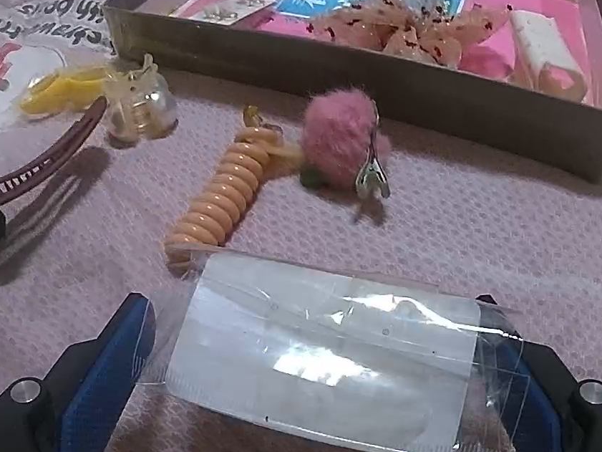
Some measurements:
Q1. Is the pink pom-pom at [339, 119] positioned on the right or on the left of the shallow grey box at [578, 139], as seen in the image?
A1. left

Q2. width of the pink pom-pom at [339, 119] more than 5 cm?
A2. no

